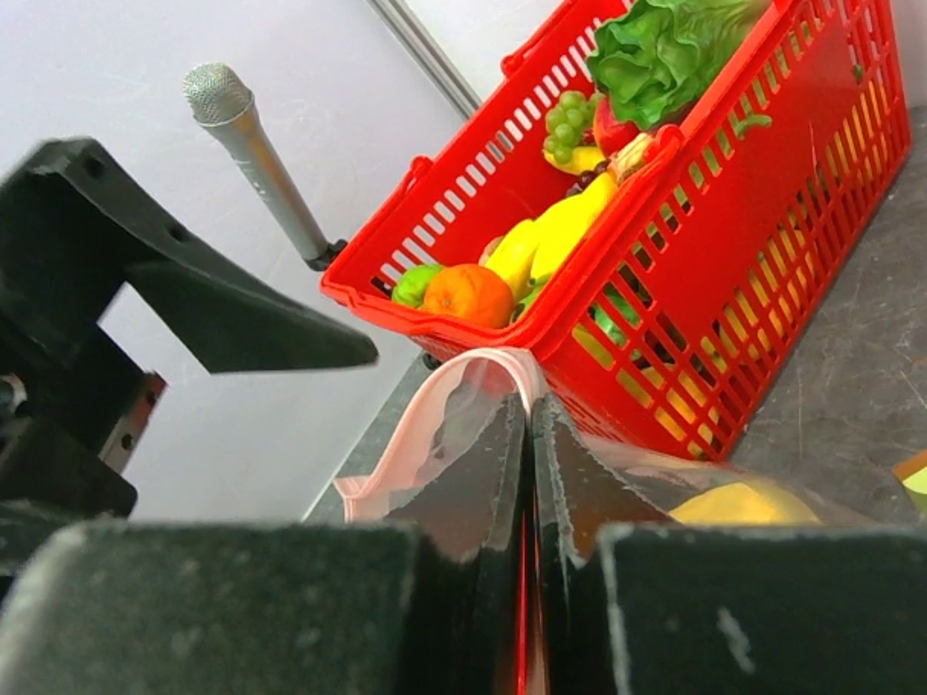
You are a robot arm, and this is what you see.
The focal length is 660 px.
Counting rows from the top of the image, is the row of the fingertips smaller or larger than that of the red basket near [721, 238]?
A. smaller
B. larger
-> B
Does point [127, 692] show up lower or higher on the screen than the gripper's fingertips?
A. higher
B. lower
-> B
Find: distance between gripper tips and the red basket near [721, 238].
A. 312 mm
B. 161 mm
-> A
